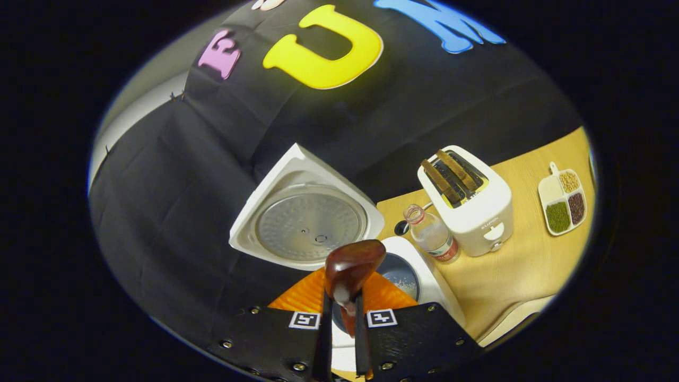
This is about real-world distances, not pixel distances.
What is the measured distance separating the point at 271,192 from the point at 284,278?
89.8cm

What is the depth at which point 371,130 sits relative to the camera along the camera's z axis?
0.49 meters

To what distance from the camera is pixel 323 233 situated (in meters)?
0.28

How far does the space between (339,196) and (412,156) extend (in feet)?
1.29

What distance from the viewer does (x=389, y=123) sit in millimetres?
445

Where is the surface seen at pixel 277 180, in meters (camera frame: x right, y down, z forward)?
(-0.076, -0.019, 0.194)

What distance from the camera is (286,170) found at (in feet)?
0.62

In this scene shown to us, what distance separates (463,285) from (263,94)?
86.9 centimetres

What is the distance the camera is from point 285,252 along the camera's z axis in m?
0.28

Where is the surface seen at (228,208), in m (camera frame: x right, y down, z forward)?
(-0.573, 0.081, 0.733)

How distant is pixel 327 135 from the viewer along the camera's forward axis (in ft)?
1.79

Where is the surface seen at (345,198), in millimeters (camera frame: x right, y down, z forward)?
(6, 7, 238)

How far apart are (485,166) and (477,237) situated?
0.14 meters

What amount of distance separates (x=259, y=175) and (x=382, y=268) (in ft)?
2.38

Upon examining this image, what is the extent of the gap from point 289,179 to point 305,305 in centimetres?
16.2

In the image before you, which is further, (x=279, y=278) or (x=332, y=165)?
(x=279, y=278)

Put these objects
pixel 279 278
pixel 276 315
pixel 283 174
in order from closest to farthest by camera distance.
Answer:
pixel 276 315 → pixel 283 174 → pixel 279 278

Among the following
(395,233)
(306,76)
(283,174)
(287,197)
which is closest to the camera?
(283,174)

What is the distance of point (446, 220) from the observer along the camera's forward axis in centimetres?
23.6

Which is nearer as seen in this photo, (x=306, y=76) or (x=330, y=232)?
(x=330, y=232)

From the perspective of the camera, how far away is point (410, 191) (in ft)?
2.16

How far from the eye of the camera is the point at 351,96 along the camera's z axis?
40.8 cm
